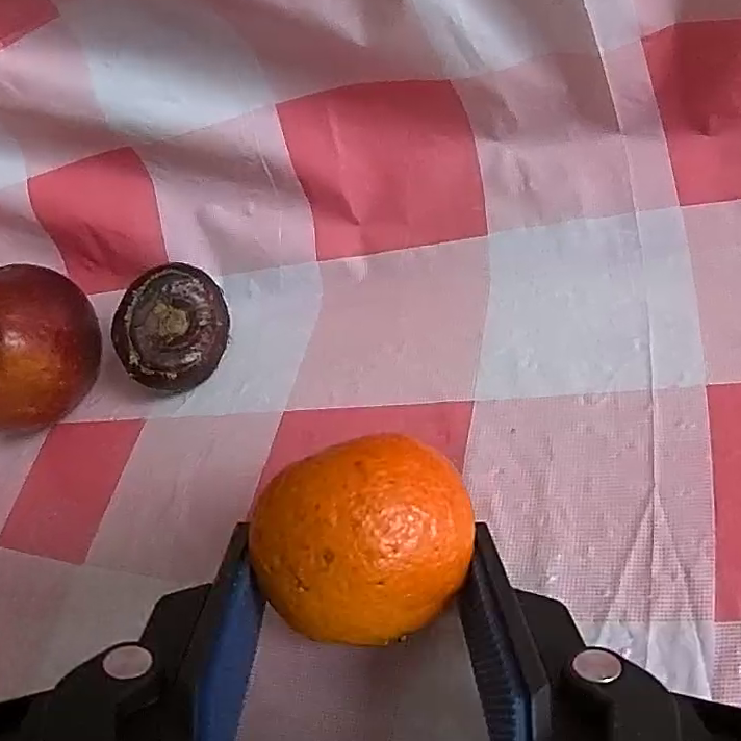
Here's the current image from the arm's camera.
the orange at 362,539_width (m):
0.038
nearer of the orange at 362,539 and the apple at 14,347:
orange
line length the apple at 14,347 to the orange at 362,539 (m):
0.157
